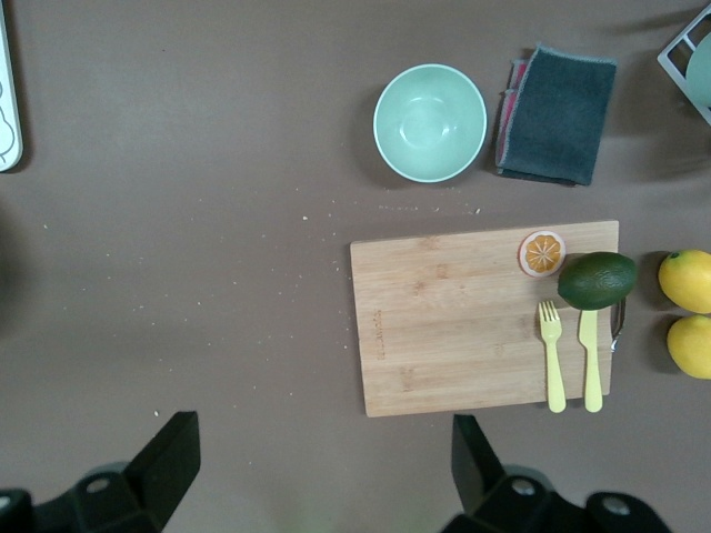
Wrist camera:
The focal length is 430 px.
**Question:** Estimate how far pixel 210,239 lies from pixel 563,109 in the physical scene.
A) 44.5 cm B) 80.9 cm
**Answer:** A)

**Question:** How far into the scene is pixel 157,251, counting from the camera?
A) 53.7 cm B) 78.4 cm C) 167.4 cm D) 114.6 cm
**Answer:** A)

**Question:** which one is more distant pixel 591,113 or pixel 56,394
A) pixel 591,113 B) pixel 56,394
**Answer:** B)

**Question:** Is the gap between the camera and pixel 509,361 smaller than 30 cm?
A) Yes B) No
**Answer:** B)

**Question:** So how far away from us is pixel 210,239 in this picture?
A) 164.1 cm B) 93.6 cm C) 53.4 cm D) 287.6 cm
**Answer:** C)

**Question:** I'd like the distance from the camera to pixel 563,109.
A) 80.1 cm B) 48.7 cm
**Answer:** B)

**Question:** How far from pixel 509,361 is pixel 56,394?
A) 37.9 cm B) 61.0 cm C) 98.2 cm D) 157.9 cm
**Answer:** B)

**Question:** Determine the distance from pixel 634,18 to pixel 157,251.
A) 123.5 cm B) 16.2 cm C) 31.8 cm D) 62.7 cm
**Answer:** D)

